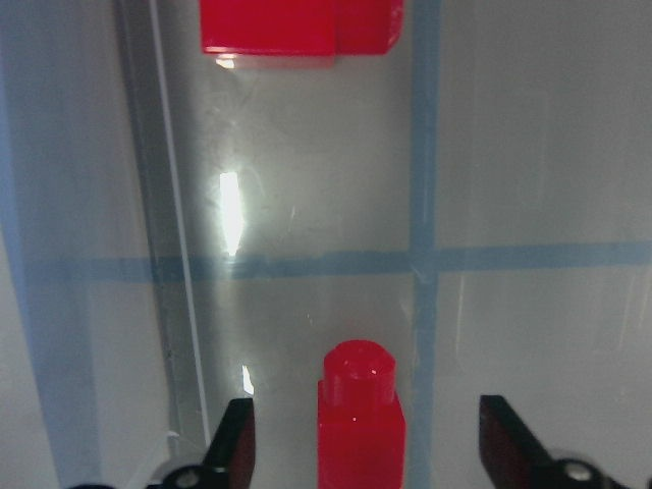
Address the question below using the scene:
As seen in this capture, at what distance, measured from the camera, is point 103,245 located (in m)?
0.177

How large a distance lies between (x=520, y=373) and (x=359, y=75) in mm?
140

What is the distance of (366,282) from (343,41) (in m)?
0.091

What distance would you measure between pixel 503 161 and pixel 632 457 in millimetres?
152

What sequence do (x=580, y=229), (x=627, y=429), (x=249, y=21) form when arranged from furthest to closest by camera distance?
(x=627, y=429)
(x=580, y=229)
(x=249, y=21)

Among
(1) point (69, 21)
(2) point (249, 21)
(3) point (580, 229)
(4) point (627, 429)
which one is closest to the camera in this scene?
(2) point (249, 21)

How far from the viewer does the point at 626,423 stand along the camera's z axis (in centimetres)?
21.1

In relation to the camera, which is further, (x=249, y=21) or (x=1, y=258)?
(x=1, y=258)

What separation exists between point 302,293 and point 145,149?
0.263 feet

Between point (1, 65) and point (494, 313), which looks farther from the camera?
point (494, 313)

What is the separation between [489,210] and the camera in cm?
18.4

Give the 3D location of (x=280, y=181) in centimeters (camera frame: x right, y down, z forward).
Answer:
(-1.8, -2.4, 17.8)

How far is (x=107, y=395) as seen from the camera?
0.191 meters

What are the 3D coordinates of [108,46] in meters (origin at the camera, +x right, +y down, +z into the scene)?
(-0.075, -0.068, 0.161)

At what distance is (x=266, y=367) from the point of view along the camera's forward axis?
0.197 meters

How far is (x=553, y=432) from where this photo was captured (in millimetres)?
210

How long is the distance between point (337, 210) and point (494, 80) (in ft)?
0.244

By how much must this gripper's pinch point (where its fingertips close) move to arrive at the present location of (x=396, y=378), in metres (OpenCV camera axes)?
(0.017, -0.001, 0.041)

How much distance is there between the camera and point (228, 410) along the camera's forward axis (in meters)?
0.143

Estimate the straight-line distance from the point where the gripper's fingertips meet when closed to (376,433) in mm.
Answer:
10

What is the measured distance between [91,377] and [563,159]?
8.04 inches

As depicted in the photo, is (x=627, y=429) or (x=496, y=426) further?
(x=627, y=429)

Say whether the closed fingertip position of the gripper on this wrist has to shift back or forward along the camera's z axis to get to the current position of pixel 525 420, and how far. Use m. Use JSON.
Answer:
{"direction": "back", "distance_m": 0.026}

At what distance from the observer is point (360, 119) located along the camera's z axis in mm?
174

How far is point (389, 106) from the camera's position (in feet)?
0.568

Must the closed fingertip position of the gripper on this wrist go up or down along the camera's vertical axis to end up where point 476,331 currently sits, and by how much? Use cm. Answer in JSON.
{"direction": "up", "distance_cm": 2.2}

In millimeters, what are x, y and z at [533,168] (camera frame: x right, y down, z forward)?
(78, -30, 181)
